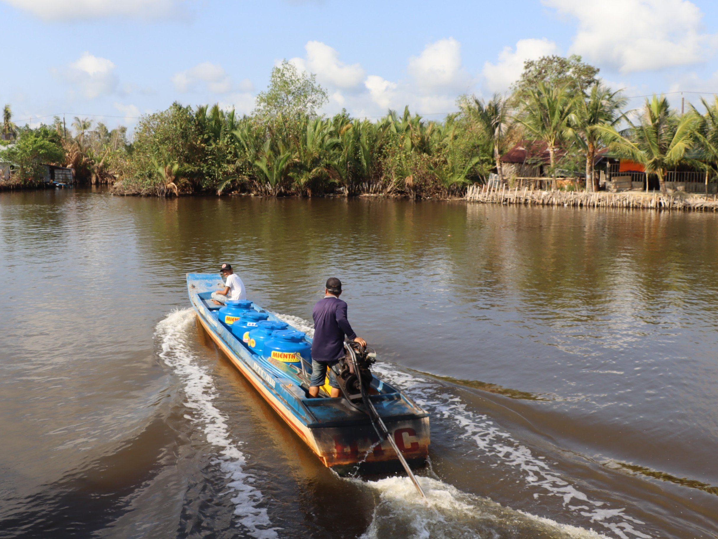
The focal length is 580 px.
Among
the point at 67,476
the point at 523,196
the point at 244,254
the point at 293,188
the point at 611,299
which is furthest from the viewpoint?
the point at 293,188

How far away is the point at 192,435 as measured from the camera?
7419mm

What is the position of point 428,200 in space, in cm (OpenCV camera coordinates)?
(517, -513, 4290)

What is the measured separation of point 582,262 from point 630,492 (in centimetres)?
1322

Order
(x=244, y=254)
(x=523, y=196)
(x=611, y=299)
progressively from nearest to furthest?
(x=611, y=299) < (x=244, y=254) < (x=523, y=196)

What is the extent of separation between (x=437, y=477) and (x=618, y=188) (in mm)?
36679

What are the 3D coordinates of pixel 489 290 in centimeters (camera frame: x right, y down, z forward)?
(336, 53, 1496)

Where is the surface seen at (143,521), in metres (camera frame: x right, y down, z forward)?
(-2.10, 2.45, 5.63)

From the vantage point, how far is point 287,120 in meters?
44.8

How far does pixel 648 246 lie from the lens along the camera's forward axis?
21.2 m

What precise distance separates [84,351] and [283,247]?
11224 millimetres

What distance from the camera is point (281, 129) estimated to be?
44.6 meters

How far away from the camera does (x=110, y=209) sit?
3489cm

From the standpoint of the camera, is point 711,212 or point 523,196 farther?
point 523,196

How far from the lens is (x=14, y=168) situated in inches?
2093

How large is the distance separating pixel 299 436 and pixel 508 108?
37.5 meters

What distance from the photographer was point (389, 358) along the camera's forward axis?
10159mm

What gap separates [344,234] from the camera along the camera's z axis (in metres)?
24.8

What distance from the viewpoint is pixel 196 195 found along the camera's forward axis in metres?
47.2

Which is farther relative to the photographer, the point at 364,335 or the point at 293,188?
the point at 293,188

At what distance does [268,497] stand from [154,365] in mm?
4553

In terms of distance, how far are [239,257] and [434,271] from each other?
6.52 m
